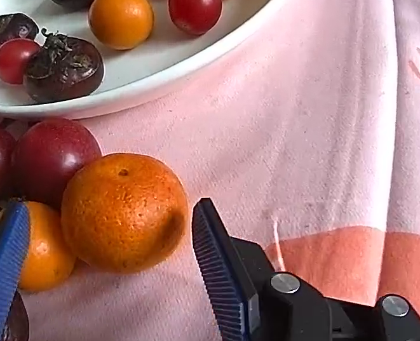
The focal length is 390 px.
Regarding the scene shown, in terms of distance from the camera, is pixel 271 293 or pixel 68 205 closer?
pixel 271 293

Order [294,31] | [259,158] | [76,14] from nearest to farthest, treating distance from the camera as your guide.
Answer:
1. [259,158]
2. [294,31]
3. [76,14]

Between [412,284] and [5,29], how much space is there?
26.5 centimetres

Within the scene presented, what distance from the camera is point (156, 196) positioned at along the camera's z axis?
0.13 m

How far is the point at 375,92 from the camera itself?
170mm

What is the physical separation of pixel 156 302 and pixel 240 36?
0.369ft

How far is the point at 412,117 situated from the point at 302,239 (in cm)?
7.5

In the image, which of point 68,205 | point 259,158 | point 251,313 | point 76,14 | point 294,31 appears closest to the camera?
point 251,313

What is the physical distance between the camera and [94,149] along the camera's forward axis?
0.527 feet

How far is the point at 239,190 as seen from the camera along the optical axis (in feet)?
0.53

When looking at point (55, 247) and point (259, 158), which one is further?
point (259, 158)

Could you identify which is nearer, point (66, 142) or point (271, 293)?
point (271, 293)

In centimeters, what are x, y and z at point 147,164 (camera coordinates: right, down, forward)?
(-2.2, -0.2, 13.7)

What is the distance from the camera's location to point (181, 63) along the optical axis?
0.16 meters

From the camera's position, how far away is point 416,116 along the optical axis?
0.521 feet

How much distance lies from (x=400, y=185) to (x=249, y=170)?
64 mm

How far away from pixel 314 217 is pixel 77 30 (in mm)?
194

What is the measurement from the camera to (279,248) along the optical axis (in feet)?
0.47

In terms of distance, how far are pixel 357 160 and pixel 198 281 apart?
0.259 ft

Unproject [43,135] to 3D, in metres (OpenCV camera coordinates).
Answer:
(-0.069, -0.013, 0.152)

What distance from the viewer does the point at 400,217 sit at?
13.8cm

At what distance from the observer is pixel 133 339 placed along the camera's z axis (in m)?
0.13

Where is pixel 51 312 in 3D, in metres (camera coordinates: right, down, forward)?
(-0.061, 0.061, 0.144)
